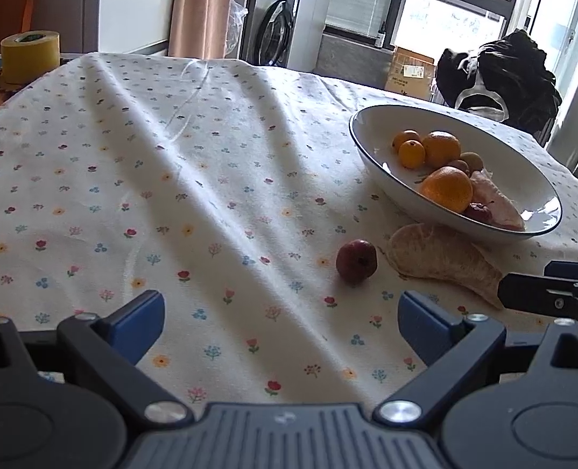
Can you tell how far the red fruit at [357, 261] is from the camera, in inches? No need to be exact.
9 inches.
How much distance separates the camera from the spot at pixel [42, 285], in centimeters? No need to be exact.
19 centimeters.
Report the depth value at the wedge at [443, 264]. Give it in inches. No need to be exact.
10 inches.
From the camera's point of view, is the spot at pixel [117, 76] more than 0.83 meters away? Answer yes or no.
No.
